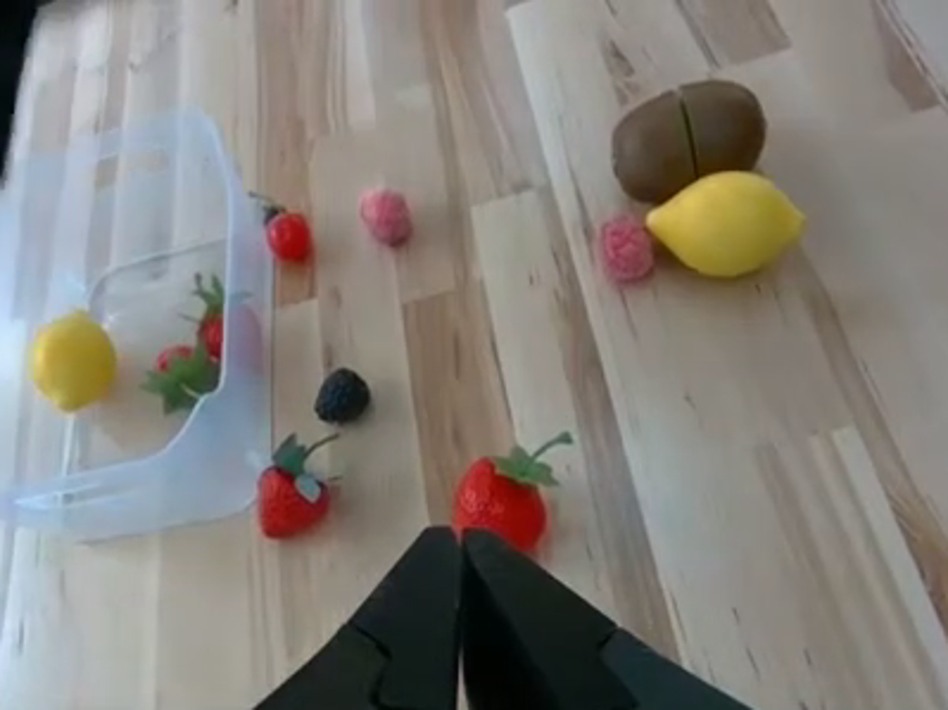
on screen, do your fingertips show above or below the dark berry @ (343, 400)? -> Below.
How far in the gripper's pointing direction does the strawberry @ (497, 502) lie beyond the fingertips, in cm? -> ~17.1 centimeters.
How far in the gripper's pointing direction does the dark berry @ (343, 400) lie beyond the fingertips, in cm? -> ~23.7 centimeters.
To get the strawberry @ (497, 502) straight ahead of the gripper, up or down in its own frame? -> Down.
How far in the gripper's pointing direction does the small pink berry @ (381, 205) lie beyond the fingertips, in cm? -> ~31.0 centimeters.
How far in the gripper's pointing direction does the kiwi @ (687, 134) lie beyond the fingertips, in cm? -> ~25.6 centimeters.
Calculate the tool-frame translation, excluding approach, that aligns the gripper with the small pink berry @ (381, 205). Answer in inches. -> Left by 0.8 inches; up by 1.2 inches.
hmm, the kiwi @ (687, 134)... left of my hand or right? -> Right.
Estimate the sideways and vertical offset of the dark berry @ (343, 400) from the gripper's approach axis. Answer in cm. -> Left by 3.7 centimeters; down by 4.9 centimeters.
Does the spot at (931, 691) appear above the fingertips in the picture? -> No.
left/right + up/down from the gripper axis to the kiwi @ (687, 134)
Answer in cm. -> Right by 11.2 centimeters; up by 6.5 centimeters.
